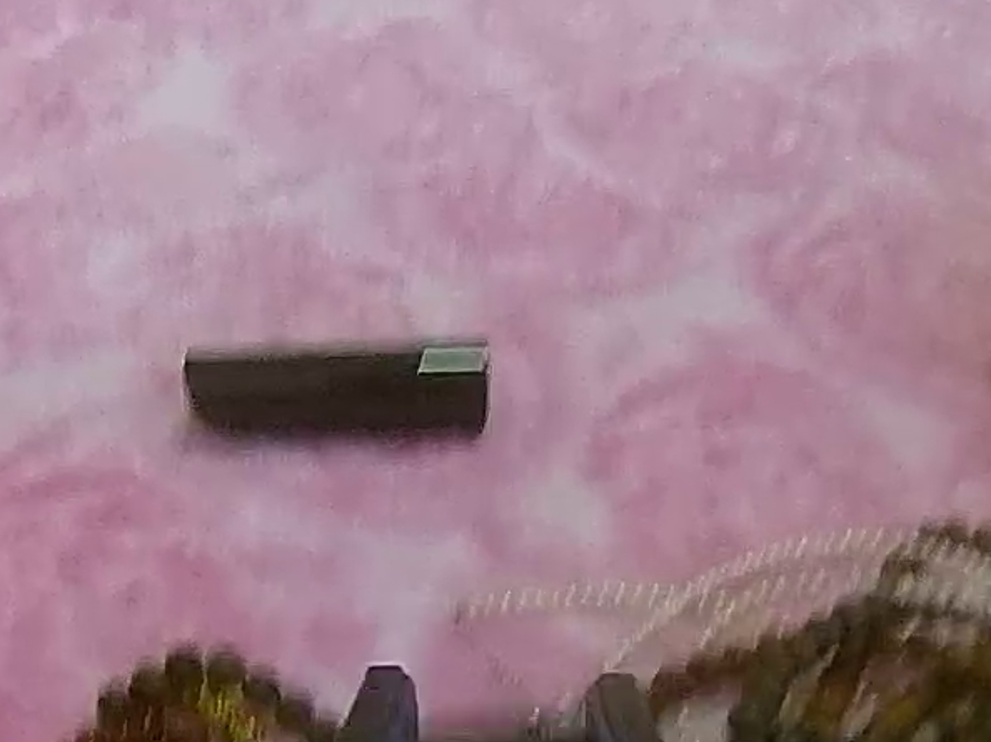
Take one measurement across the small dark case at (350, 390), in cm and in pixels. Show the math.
Real size ≈ 7.4 cm
Edges: (186, 390), (489, 390)
Size in the image = 489 − 186 = 303 px
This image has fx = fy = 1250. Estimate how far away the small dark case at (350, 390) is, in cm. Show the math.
Depth = focal length × real size / size in the image = 1250 × 7.4 / 303 = 30.5 cm
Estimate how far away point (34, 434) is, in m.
0.30
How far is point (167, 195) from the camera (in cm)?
40.8
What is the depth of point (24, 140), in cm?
43.5
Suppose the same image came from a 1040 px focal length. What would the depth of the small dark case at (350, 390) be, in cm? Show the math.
Depth = focal length × real size / size in the image = 1040 × 7.4 / 303 = 25.4 cm
